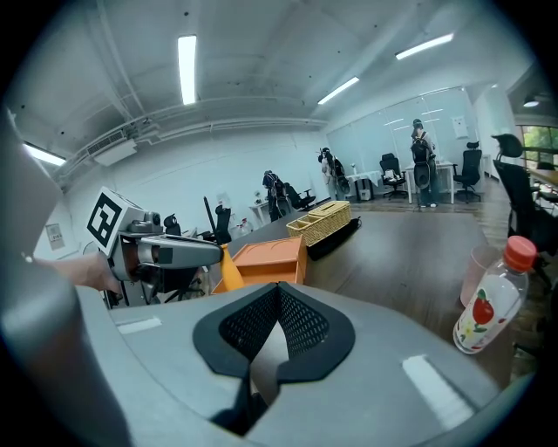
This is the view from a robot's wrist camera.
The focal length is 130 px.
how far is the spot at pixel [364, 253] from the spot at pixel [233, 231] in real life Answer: 2.69 m
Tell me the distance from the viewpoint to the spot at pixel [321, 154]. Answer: 3.47 m
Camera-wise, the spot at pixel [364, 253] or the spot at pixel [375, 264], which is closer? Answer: the spot at pixel [375, 264]
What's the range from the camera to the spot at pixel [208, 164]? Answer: 2.75 m
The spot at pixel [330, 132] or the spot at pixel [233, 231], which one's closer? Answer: the spot at pixel [233, 231]
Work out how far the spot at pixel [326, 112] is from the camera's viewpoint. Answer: 3.58 m
